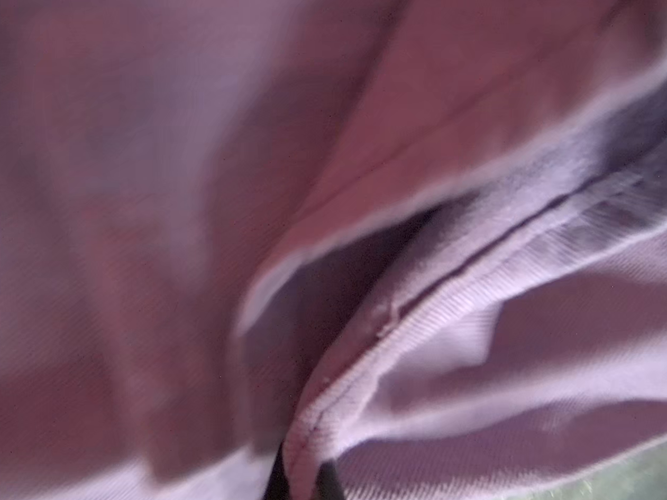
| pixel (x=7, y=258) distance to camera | 70 mm |
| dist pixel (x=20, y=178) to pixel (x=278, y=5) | 62 mm |
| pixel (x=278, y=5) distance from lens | 73 mm |
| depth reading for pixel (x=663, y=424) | 201 mm |
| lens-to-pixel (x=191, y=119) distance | 74 mm |
